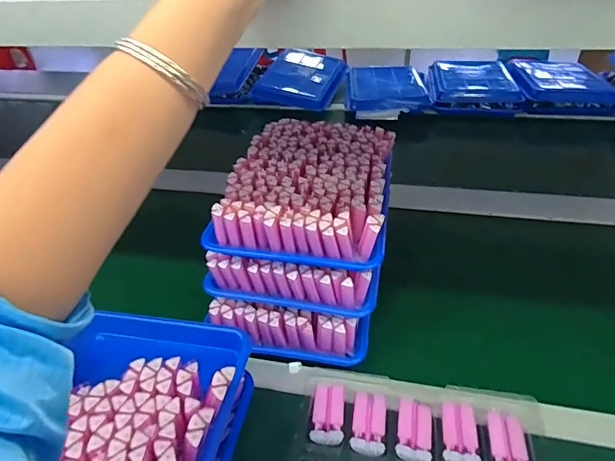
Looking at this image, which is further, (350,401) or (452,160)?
(452,160)

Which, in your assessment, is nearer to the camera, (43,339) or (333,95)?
(43,339)

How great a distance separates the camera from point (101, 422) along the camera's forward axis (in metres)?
0.43

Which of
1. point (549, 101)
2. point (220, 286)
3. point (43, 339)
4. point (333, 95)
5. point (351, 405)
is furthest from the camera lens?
point (333, 95)

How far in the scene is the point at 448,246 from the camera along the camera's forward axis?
0.90m

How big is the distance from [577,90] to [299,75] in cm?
81.4

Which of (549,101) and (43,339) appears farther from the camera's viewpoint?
(549,101)

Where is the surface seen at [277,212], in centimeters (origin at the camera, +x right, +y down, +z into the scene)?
(-4.0, -2.5, 57.0)

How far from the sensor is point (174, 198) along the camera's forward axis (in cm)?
95.2

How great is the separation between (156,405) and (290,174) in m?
0.35

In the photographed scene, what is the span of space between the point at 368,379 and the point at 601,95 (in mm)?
1066

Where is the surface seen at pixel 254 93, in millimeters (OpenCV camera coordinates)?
(-180, -460, 1413)

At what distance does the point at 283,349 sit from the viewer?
64.0cm

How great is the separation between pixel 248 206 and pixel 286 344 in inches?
8.30

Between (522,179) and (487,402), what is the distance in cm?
96.2

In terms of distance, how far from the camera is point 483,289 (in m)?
0.88

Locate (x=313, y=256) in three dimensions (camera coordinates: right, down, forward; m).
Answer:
(0.008, 0.034, 0.582)

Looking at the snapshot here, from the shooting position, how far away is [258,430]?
62.3 cm

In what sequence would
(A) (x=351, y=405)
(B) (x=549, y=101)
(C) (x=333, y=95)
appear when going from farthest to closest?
(C) (x=333, y=95), (B) (x=549, y=101), (A) (x=351, y=405)

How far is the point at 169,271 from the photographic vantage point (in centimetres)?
97.4

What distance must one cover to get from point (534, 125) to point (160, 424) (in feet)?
4.06

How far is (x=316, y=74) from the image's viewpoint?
1406mm

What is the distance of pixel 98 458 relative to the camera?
0.41 metres
